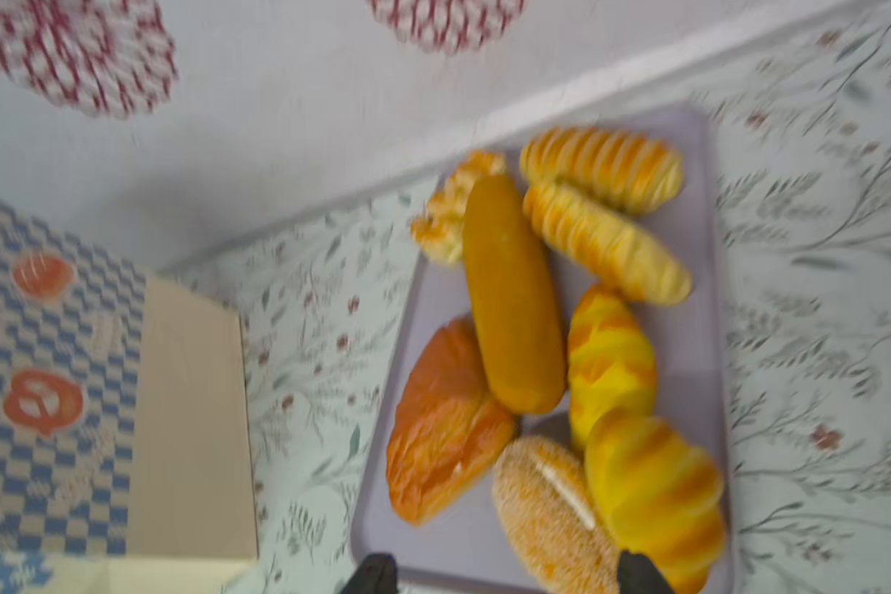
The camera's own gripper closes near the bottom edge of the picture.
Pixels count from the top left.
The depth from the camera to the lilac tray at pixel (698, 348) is 33.0 cm.
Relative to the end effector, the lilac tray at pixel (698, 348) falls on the right.
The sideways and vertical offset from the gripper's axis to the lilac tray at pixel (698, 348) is 13.3 cm right and 8.6 cm down.
